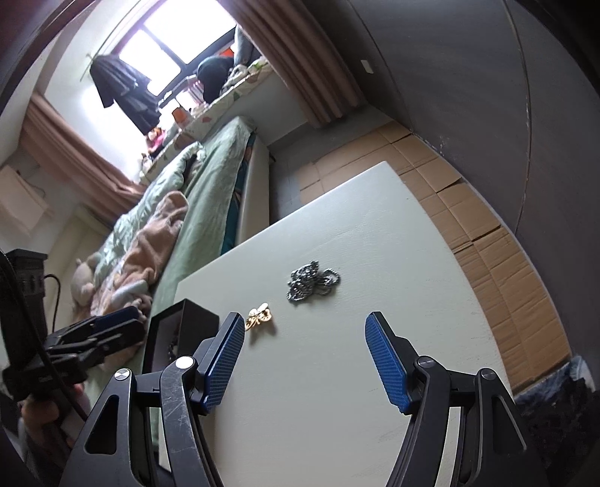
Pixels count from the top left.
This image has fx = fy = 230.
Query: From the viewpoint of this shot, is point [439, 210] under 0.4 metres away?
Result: no
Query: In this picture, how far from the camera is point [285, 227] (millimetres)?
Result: 323 millimetres
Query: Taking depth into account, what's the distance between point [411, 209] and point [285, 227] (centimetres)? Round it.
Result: 17 centimetres
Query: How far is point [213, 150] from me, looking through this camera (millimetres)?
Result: 997 millimetres
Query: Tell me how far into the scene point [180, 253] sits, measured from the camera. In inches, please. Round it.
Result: 21 inches
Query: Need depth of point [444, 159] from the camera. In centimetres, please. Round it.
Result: 77 centimetres
